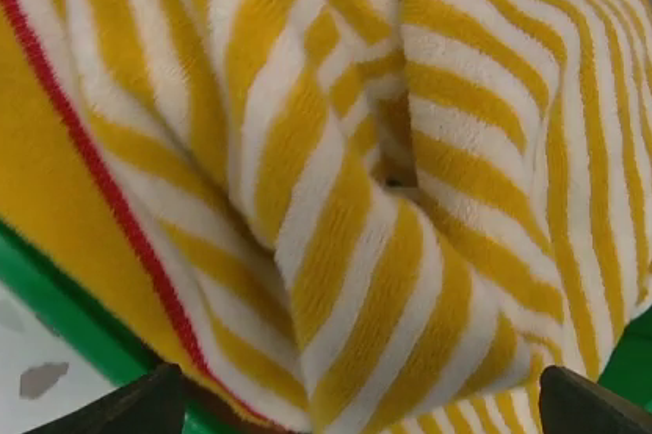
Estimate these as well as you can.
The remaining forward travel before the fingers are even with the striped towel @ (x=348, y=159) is 2.8 centimeters.
